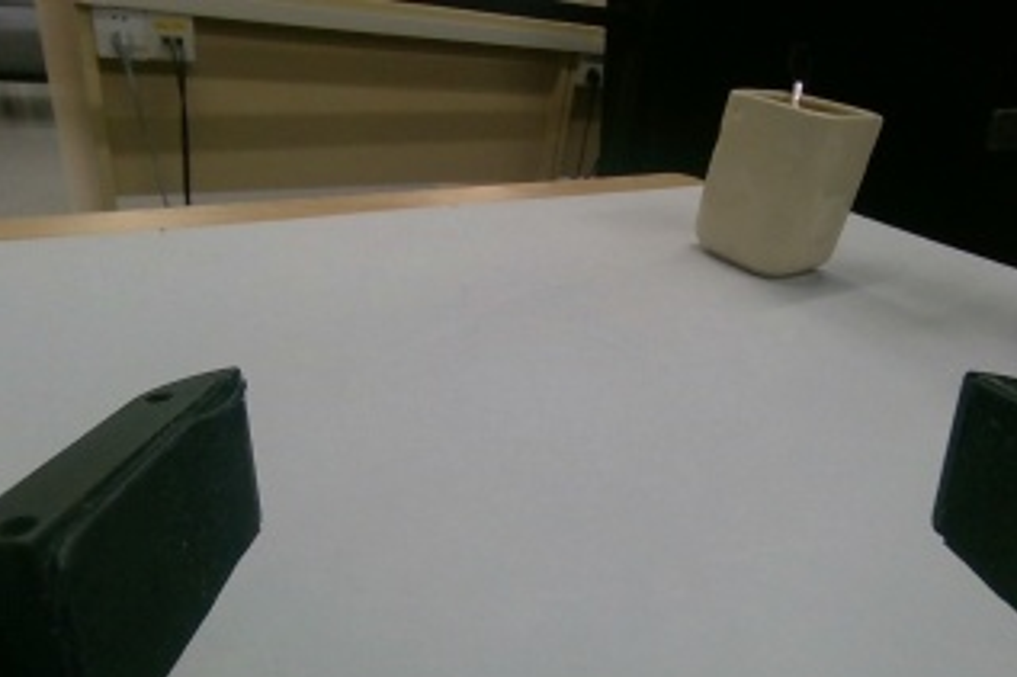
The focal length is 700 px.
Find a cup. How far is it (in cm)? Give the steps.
Position in the image: (794, 149)
Edge pixels: (710, 163), (852, 203)
Span in pixels = sqrt((852 - 710)^2 + (203 - 163)^2) = 148 px
Physical span ≈ 9.8 cm
Distance from the camera = focal length * physical span / span in pixels = 700 * 9.8 / 148 = 46.4 cm
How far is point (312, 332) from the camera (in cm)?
31.8
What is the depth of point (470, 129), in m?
1.803
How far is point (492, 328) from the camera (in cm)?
35.0
